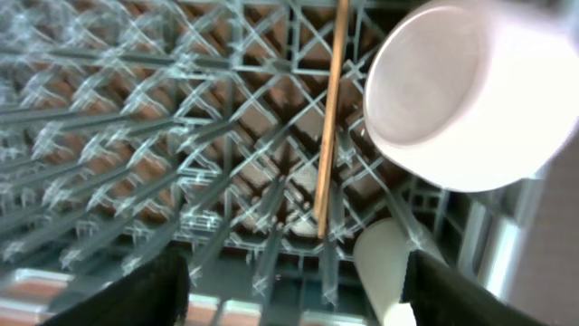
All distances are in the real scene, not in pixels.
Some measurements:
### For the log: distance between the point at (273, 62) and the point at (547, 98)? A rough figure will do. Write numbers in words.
one hundred eighty-six millimetres

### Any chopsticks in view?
yes

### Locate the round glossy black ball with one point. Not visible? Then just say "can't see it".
can't see it

